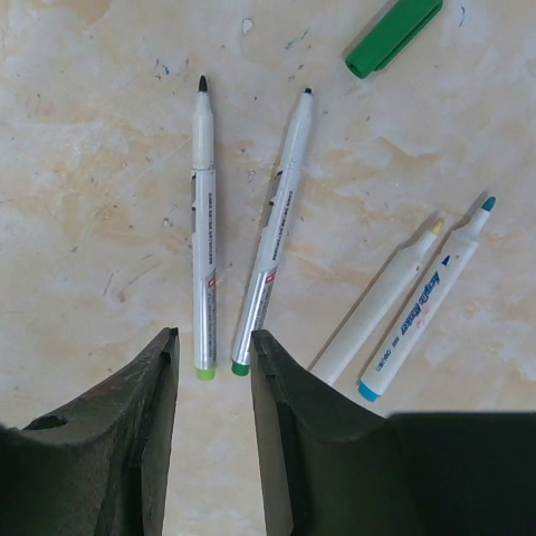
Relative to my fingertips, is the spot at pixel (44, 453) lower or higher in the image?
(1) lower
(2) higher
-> 1
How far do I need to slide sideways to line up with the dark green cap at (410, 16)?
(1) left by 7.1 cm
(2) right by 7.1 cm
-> 2
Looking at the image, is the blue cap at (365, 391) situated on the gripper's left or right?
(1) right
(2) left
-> 1
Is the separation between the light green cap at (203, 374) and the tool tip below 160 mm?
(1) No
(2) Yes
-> 2
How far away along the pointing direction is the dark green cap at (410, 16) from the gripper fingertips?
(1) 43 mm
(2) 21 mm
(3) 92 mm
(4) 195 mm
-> 3
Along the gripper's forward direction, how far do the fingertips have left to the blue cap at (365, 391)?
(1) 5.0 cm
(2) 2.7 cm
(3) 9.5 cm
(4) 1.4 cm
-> 4
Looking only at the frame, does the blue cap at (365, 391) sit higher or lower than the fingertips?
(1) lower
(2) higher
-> 1
